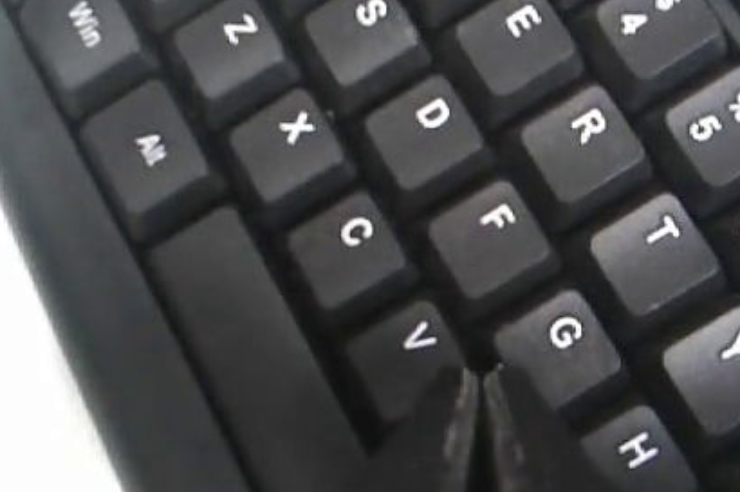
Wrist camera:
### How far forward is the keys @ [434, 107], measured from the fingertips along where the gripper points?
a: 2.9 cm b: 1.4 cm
a

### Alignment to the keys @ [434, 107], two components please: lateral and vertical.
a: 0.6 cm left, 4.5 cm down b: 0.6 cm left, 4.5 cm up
b

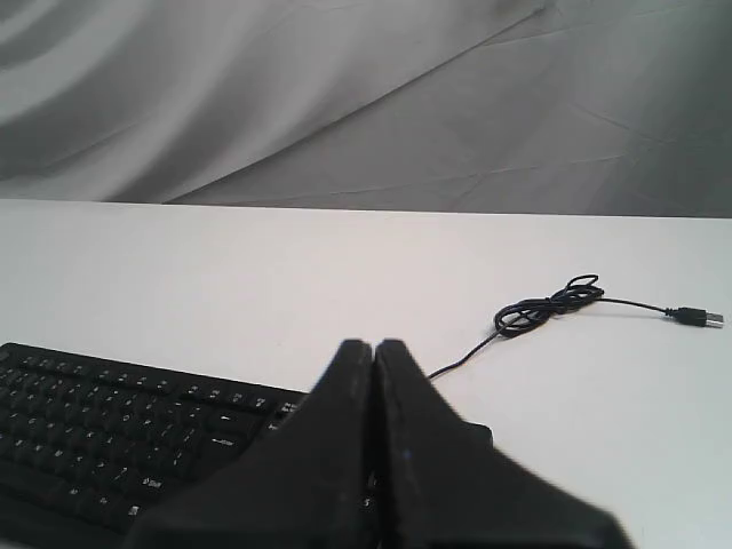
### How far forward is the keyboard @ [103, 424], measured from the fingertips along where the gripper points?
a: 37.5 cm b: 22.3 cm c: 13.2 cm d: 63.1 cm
b

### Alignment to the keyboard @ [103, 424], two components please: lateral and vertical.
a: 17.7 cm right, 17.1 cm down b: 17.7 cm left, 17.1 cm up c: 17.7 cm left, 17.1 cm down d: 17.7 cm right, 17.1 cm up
c

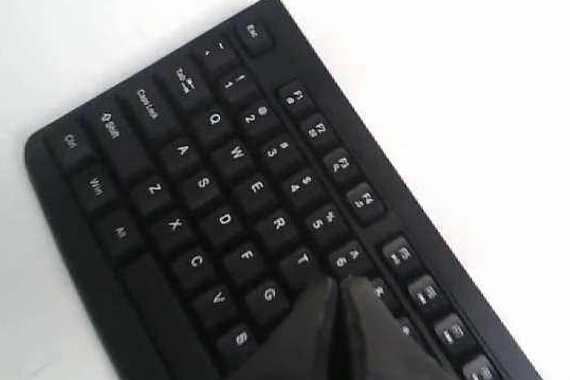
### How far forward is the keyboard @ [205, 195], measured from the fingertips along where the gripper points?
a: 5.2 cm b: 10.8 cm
b

